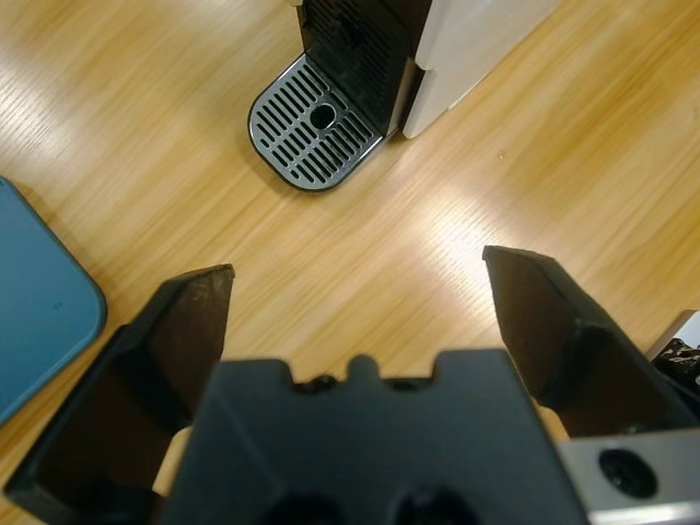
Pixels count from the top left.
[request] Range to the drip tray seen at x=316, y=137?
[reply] ~0.239 meters
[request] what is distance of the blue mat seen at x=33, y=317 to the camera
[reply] ~0.253 meters
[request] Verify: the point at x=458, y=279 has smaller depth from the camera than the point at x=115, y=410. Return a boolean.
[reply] false
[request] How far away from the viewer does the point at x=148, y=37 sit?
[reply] ~0.254 meters
